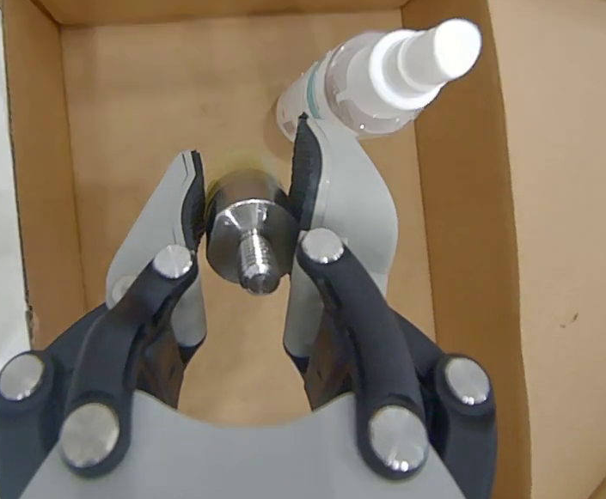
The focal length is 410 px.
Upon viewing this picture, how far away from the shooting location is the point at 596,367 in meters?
0.264

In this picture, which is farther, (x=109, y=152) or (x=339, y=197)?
(x=109, y=152)

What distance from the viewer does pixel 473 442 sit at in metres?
0.074

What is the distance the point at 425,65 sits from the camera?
106mm

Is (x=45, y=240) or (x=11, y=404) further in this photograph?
(x=45, y=240)

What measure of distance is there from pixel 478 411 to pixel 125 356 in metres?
0.060

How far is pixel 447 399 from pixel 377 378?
0.56 inches

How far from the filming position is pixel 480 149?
0.206 meters

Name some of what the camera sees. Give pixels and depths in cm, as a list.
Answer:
- bottle [381,84]: 12.2 cm
- metal stud [241,237]: 10.2 cm

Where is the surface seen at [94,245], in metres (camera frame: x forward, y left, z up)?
(0.216, 0.113, 0.001)

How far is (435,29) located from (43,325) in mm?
176

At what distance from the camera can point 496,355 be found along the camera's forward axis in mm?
233

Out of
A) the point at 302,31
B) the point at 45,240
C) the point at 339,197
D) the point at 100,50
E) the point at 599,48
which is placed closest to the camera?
the point at 339,197

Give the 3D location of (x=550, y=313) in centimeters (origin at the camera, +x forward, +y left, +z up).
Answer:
(22.5, -12.3, -3.1)

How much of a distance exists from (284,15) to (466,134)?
0.395 ft

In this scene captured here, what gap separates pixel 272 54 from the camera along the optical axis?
8.60 inches

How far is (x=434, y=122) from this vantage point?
0.232 m

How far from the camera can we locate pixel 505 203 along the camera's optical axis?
202 mm
